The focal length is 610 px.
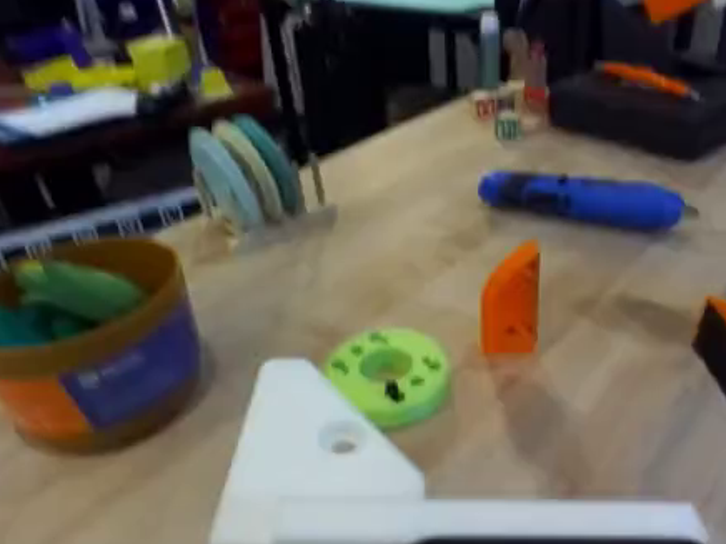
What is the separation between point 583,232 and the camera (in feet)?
1.950

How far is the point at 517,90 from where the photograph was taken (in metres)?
0.939

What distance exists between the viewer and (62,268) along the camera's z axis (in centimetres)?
41.8

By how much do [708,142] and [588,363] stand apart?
0.437 metres

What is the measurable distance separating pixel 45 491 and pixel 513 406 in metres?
0.302

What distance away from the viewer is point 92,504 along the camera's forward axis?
1.245 feet

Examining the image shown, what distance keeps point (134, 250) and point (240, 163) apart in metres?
0.174

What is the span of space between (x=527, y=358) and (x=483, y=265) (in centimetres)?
13.8

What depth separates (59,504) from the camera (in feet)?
1.258

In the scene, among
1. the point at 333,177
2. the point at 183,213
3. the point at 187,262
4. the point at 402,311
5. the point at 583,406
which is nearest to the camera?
the point at 583,406

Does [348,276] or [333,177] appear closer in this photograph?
[348,276]

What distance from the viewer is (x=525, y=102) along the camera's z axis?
950 millimetres

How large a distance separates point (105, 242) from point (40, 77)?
1.531 meters

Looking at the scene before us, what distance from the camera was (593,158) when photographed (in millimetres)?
749

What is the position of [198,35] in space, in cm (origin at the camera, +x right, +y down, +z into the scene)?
(-44.9, -65.4, 174.7)

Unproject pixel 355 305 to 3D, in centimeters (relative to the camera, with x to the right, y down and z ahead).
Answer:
(-0.6, 2.9, 52.9)

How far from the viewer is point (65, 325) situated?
42.2 centimetres

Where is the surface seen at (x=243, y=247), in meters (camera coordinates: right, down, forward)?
(-0.119, -0.025, 0.630)

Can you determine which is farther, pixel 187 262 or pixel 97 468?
pixel 187 262

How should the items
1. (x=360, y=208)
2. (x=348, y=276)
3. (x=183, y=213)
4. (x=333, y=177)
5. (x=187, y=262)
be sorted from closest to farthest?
(x=348, y=276) → (x=187, y=262) → (x=360, y=208) → (x=333, y=177) → (x=183, y=213)

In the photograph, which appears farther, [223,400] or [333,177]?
[333,177]

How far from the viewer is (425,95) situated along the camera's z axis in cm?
262.3

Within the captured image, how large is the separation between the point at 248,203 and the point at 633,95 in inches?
19.84
